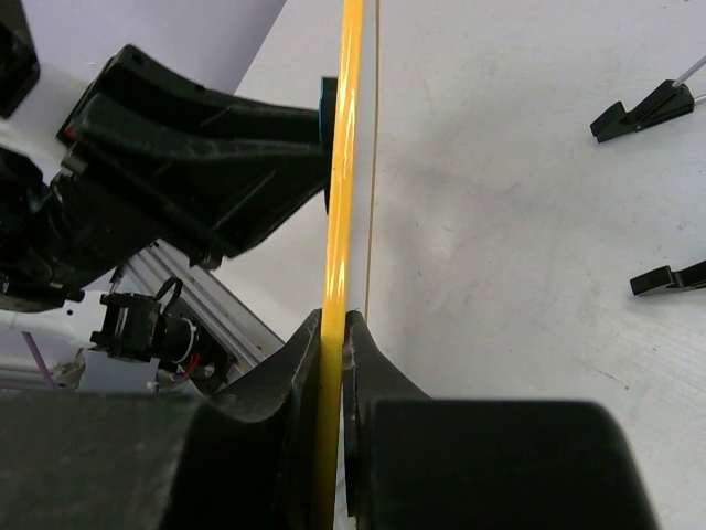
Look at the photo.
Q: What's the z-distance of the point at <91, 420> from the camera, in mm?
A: 34
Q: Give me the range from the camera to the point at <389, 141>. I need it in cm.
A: 54.1
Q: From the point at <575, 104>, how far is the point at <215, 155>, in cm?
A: 36.4
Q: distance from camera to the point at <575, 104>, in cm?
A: 41.5
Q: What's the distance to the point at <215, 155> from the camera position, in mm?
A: 209
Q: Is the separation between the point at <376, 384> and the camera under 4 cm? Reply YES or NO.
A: NO
